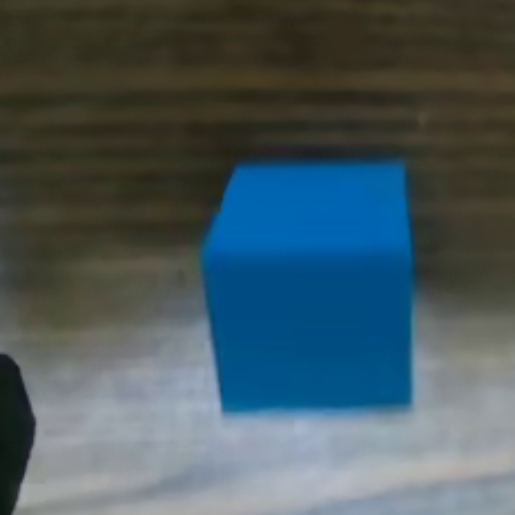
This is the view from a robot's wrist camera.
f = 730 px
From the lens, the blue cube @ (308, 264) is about 88mm away.
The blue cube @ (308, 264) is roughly 25mm across.
